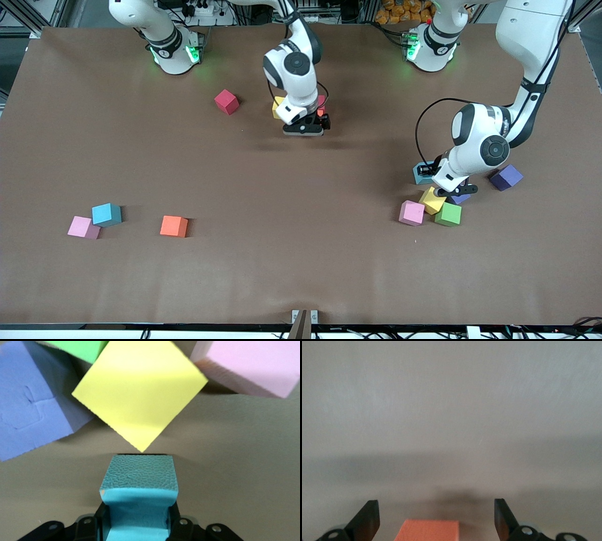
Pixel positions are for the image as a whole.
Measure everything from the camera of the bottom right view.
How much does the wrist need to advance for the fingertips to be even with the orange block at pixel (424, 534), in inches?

1.0 inches more.

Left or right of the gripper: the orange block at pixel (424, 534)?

For the orange block at pixel (424, 534), it's left.

